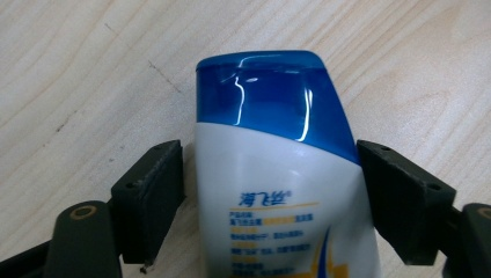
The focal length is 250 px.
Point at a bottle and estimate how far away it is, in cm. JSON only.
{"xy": [287, 226], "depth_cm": 7.0}
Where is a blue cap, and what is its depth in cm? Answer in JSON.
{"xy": [266, 92], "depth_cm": 7.3}
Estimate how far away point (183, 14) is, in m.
0.11
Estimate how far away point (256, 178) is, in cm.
7.0
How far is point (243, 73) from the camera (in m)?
0.07
